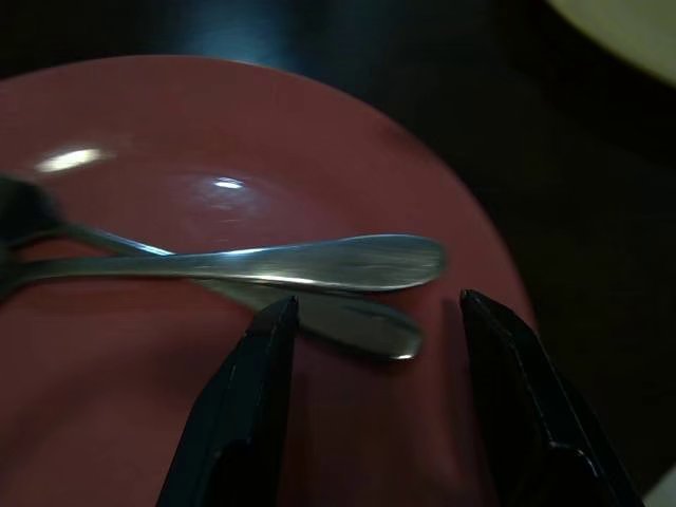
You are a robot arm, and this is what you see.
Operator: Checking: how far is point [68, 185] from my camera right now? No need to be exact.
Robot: approx. 13 cm
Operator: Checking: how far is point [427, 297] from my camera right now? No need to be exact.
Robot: approx. 11 cm
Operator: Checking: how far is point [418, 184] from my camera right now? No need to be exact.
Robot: approx. 14 cm
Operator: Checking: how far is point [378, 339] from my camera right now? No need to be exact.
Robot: approx. 12 cm
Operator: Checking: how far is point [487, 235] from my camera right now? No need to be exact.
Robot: approx. 12 cm
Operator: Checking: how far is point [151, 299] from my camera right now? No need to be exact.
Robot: approx. 11 cm
